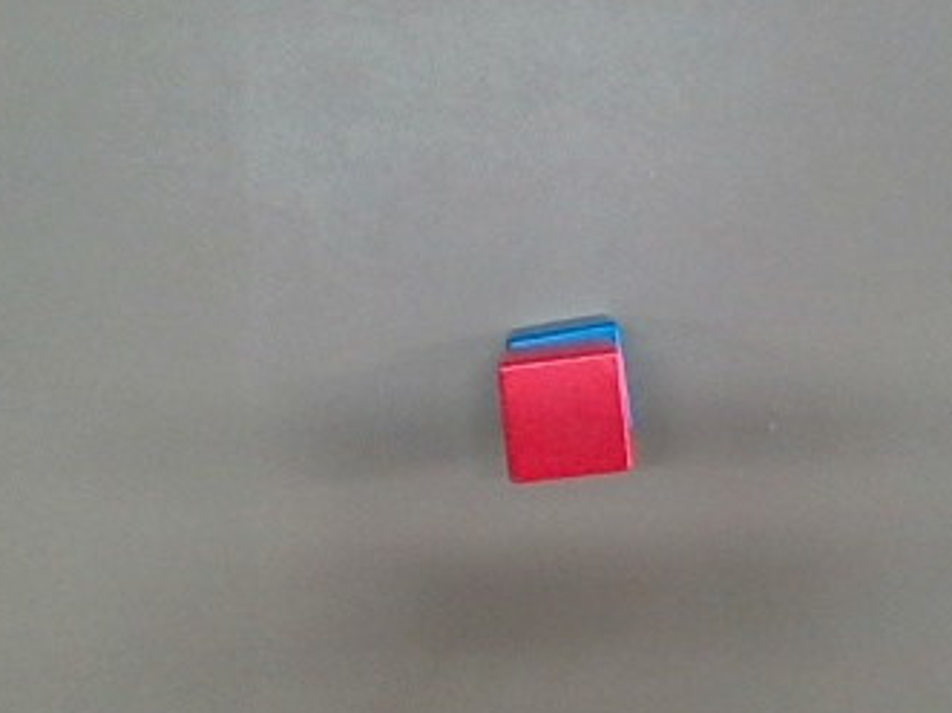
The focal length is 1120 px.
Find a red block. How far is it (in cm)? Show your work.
Position in the image: (565, 426)
Endpoints: (558, 349), (571, 475)
Span in pixels = √((571 − 558)² + (475 − 349)²) = 127 px
Actual span ≈ 5.1 cm
Depth = focal length × actual span ÷ span in pixels = 1120 × 5.1 ÷ 127 = 45.0 cm
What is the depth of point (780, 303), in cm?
53.0
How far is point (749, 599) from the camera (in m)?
0.55
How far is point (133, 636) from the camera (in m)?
0.56
